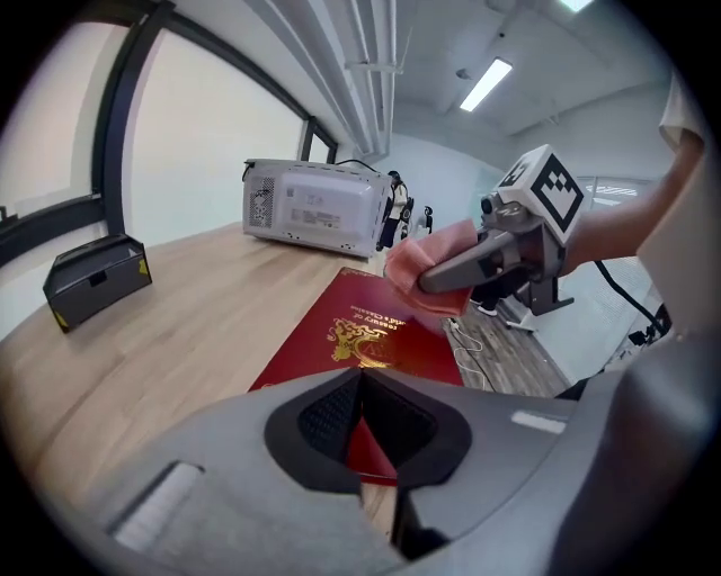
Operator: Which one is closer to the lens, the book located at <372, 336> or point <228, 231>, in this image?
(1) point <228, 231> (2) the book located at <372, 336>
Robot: (2)
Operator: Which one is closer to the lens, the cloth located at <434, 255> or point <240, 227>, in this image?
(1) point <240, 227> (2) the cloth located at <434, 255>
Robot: (2)
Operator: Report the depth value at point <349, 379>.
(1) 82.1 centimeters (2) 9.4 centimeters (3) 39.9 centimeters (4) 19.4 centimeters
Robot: (2)
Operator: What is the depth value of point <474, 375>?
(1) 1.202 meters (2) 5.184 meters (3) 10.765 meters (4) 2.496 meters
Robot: (1)
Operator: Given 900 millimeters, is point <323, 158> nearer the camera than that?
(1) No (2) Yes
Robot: (1)
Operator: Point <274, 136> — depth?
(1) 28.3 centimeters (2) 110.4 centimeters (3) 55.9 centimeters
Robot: (2)
